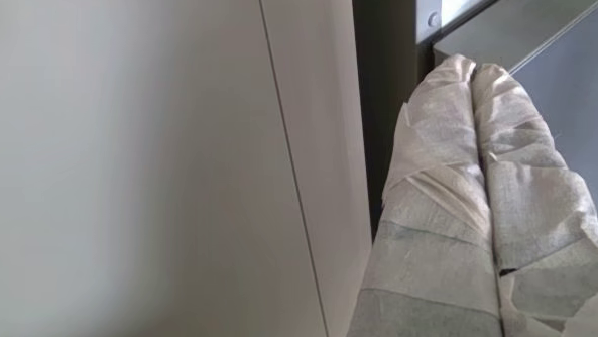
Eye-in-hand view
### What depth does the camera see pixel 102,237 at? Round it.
36 cm.

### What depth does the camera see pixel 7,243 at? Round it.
32 cm.

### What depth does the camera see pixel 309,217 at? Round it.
49 cm.

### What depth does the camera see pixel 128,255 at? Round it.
38 cm.

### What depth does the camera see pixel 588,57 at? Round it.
48 cm.

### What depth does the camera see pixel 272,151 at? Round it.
42 cm.

